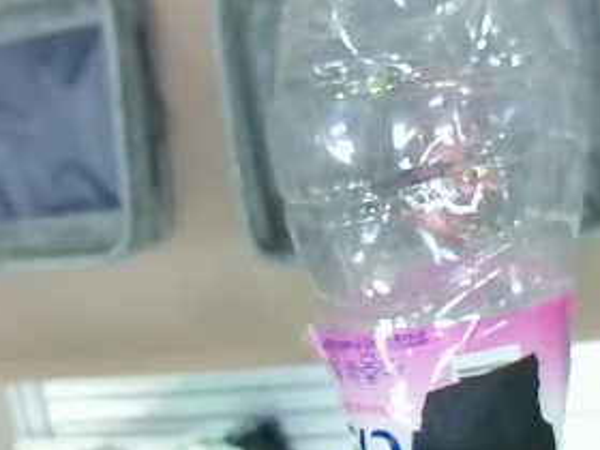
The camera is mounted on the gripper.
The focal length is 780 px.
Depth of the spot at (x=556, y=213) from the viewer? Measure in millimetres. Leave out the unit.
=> 100
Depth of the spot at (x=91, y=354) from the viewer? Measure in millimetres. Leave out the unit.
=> 707
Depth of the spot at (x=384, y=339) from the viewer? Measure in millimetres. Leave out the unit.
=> 98
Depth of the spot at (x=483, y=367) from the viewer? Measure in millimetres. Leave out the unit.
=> 96
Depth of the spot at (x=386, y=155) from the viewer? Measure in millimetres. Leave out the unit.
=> 96
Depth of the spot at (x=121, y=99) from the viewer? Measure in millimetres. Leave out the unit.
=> 576
